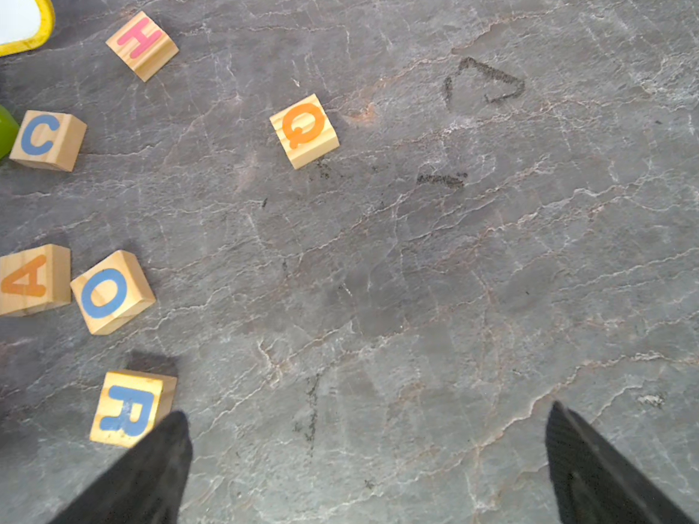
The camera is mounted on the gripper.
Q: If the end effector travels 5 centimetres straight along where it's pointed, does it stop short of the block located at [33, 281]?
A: Yes.
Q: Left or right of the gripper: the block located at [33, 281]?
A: Left.
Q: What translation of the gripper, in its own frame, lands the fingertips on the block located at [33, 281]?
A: 17.9 centimetres left, 4.1 centimetres down, 11.2 centimetres forward.
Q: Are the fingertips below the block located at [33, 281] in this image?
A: Yes.
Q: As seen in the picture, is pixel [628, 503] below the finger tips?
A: Yes.
